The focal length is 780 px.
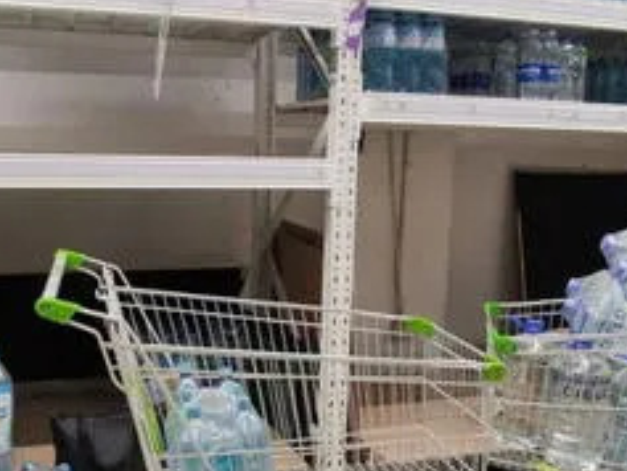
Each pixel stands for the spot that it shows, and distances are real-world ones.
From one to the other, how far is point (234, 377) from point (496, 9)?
165cm

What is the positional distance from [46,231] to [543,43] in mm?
2208

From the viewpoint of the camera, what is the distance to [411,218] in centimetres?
386

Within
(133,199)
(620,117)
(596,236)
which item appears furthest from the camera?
(596,236)

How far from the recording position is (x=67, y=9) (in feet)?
7.23

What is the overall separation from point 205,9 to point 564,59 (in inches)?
60.8

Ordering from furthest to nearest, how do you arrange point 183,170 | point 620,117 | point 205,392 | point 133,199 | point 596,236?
point 596,236
point 133,199
point 620,117
point 183,170
point 205,392

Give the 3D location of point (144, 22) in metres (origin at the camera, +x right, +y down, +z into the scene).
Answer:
(-0.71, -0.88, 3.20)

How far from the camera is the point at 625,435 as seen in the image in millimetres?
1903

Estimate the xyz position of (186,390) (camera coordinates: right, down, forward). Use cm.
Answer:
(-28, 34, 169)

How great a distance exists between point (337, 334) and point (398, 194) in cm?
137

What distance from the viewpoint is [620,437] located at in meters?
1.91

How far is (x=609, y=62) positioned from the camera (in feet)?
11.8

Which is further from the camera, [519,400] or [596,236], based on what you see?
[596,236]

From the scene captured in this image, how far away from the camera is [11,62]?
319cm

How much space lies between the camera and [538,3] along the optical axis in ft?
8.94

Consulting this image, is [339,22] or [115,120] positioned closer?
[339,22]

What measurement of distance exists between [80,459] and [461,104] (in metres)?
1.72

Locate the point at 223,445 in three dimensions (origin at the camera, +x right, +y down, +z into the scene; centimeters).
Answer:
(-20, 46, 165)

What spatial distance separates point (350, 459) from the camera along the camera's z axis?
2741 mm

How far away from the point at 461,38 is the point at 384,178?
2.62 ft

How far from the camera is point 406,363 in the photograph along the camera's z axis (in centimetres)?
156
